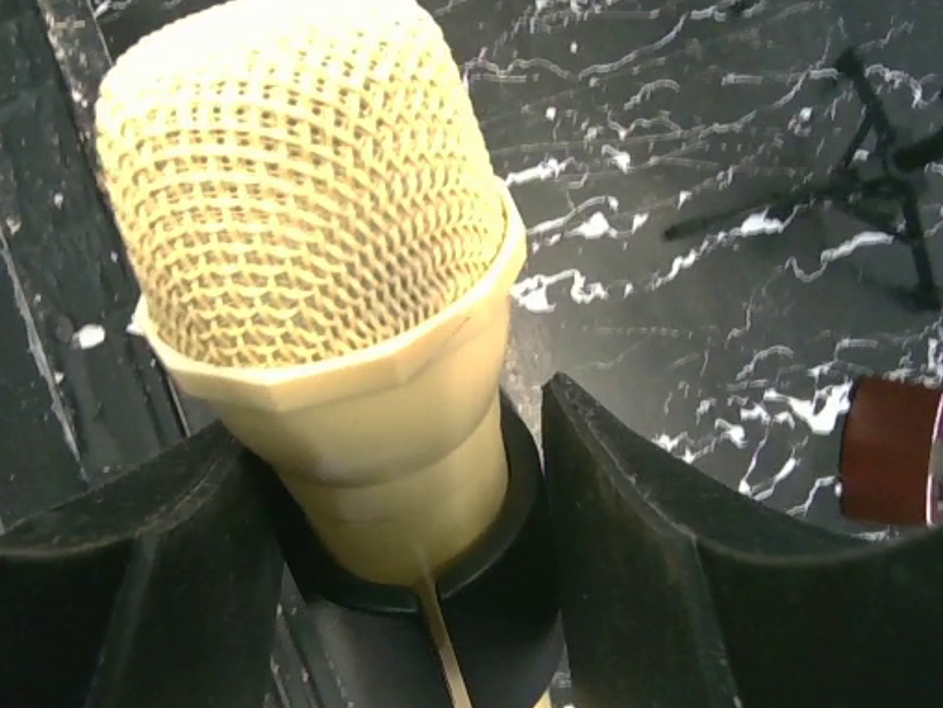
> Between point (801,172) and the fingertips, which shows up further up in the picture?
point (801,172)
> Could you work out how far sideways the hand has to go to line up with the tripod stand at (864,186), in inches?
right by 9.6 inches
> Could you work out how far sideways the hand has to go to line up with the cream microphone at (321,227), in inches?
left by 0.4 inches
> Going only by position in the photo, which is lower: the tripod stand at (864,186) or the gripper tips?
the gripper tips
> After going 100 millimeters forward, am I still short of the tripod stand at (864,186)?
yes
